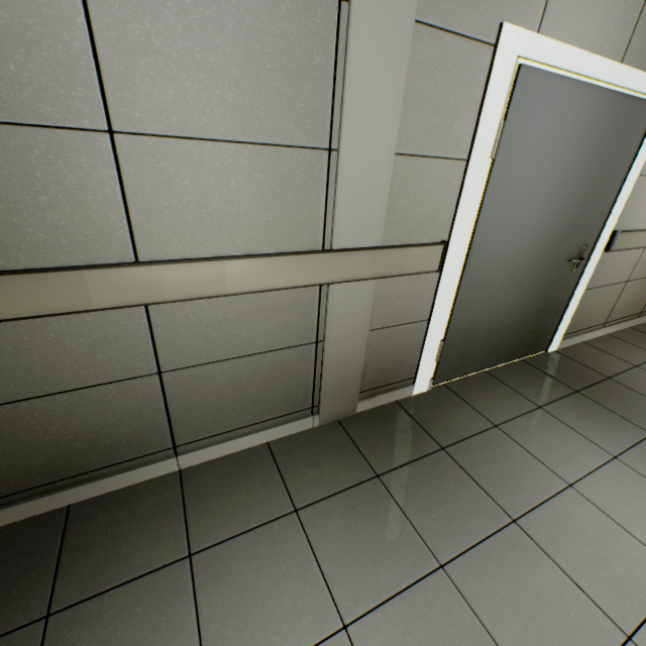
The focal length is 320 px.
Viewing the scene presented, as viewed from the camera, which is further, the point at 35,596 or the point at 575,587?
the point at 575,587

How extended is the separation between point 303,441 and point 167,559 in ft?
2.89

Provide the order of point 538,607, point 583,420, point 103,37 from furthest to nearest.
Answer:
1. point 583,420
2. point 538,607
3. point 103,37

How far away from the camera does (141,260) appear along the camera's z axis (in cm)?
127

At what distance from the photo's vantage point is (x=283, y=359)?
1802 millimetres

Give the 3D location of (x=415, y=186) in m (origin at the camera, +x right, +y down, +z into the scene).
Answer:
(0.48, -0.72, 1.69)

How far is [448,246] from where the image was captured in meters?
1.96

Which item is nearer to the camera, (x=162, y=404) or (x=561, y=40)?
(x=162, y=404)

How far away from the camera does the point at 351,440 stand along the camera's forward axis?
2.06 m

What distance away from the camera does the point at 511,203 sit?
2.04 meters

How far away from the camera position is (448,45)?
56.8 inches

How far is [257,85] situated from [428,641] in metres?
2.17

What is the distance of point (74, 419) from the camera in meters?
1.43

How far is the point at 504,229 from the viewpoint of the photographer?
6.96 feet

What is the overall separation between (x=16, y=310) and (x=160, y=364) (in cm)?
54

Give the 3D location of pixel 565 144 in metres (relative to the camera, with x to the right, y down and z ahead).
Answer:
(1.52, -1.12, 2.03)

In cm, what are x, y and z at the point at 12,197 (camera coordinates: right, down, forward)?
(-99, -40, 103)

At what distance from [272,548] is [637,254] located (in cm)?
412

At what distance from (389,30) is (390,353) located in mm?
1657

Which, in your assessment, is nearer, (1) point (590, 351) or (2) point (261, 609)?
(2) point (261, 609)

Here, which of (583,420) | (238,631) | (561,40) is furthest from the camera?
(583,420)

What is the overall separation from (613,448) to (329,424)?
189cm

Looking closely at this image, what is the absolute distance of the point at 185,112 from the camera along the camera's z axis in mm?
1128
